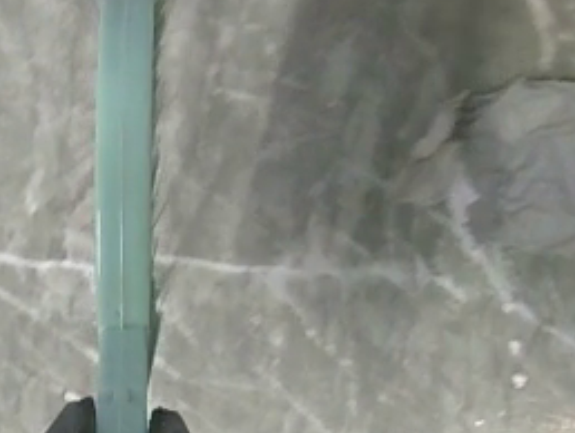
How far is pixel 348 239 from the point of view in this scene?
0.316 meters

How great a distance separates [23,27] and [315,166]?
152mm

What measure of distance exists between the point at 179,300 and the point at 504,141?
13.5 cm

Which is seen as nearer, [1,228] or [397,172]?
[397,172]

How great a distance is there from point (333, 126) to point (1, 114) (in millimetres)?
158

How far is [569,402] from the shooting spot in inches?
11.18

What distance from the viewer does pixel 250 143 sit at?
33.3 centimetres

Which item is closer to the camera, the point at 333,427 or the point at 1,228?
the point at 333,427

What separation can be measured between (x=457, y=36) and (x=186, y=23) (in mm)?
105

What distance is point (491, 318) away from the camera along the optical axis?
0.295 meters

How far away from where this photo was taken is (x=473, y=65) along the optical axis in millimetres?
300

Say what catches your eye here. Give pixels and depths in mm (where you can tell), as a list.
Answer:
- thin brush (123, 186)
- pale grey crumpled wad (569, 172): 276 mm

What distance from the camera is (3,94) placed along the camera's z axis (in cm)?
38.6

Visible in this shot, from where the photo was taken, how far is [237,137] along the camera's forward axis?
336mm

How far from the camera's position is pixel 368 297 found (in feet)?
1.025

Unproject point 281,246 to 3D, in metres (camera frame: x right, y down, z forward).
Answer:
(-0.003, 0.012, 0.327)

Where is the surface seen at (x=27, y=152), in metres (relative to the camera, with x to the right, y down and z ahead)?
(-0.114, -0.028, 0.379)
